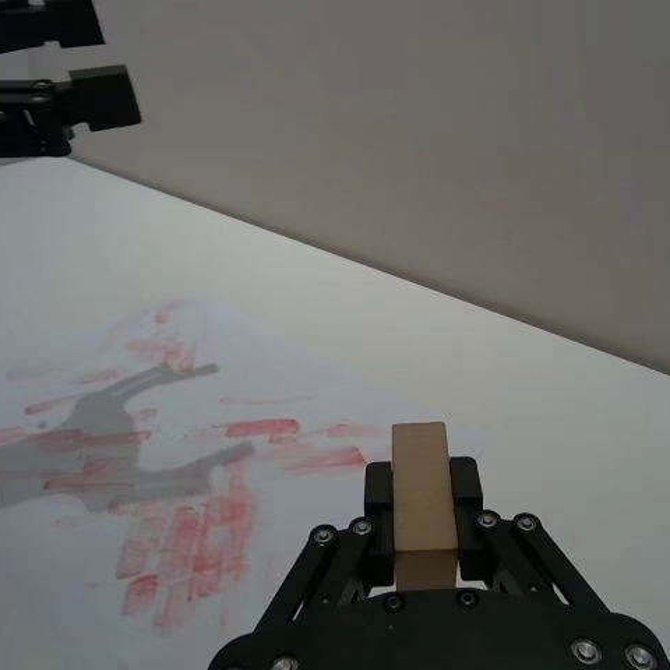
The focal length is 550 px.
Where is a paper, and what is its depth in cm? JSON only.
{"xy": [151, 468], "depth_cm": 29.0}
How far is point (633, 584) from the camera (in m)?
0.24
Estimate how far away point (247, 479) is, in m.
0.29
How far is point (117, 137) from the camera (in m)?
0.63
